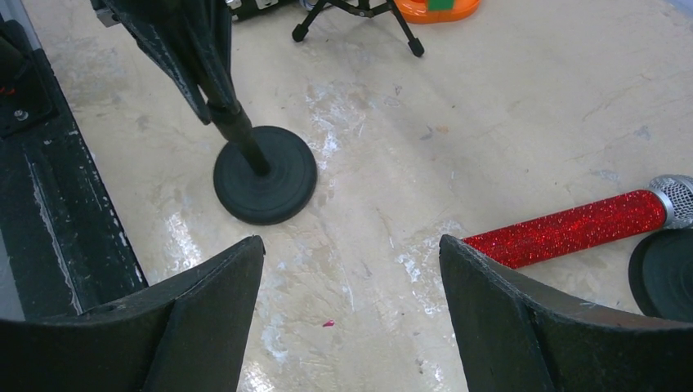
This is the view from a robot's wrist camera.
[request] Q: lateral offset of the red microphone from the end effector's fingertips. A rough figure will do.
[reply] 10 inches to the right
[request] The stand at 301,28 is on the left or the right of the end effector?
[reply] left
[request] Still short of the stand at 301,28 after the jaws advance 20 inches straight ahead? Write 1 for yes and 0 for no.
[reply] 0
[request] depth of the red microphone
A rough figure will do.
[reply] 12 inches
